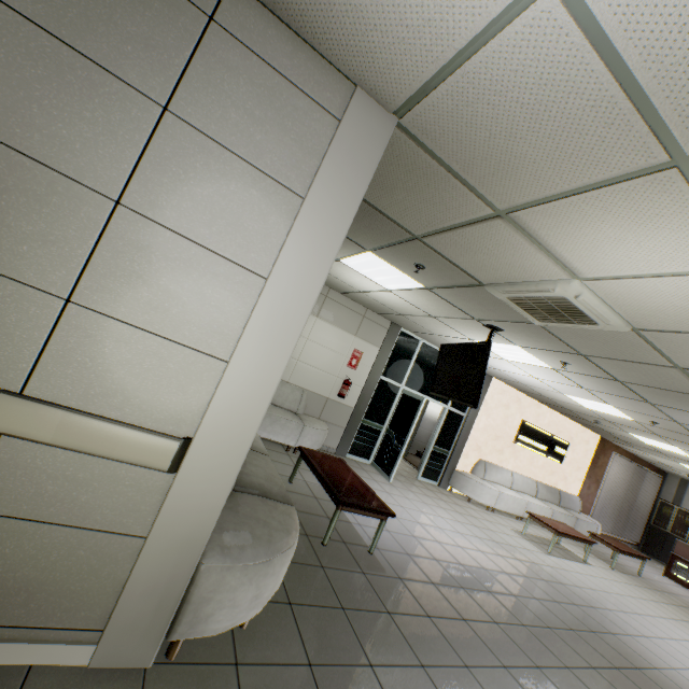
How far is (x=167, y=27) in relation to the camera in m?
1.55

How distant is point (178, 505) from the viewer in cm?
177

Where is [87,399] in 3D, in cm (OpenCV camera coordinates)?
(-118, 26, 159)

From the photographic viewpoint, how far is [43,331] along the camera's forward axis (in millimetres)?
1493

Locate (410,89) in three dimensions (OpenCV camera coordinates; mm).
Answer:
(342, -1316, 1780)

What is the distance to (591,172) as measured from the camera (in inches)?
70.7

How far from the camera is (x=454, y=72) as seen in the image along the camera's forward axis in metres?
1.59

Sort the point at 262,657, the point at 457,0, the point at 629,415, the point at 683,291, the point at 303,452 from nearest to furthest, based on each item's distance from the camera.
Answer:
the point at 457,0 → the point at 262,657 → the point at 683,291 → the point at 303,452 → the point at 629,415

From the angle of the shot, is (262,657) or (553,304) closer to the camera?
(262,657)

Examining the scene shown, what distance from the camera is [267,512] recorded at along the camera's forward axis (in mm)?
2545

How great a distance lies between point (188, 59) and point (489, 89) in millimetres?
1400

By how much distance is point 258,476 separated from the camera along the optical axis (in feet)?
10.3

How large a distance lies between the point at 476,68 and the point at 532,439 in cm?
1101

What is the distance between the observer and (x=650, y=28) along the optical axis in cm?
115

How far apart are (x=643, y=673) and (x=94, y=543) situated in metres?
6.00

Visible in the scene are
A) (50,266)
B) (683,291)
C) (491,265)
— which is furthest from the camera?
(491,265)

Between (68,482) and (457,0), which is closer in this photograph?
(457,0)

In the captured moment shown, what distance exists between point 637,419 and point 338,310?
643cm

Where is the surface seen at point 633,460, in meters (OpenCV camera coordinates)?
(10.86, 4.35, 12.94)

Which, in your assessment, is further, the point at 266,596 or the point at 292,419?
the point at 292,419

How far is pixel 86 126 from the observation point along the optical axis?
1474 millimetres

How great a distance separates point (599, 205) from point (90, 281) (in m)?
2.69

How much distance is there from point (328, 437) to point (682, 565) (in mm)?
11672
